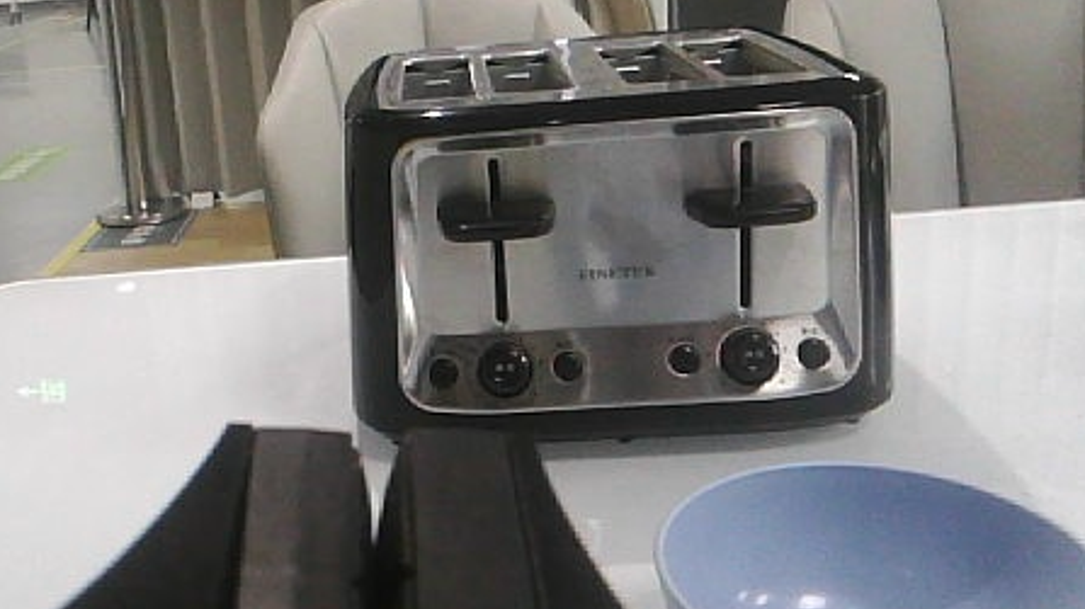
Along the viewing direction, how far away is the toaster?
around 55.9 centimeters
Verify: width of the toaster > 13 centimeters? Reply YES or NO.
YES
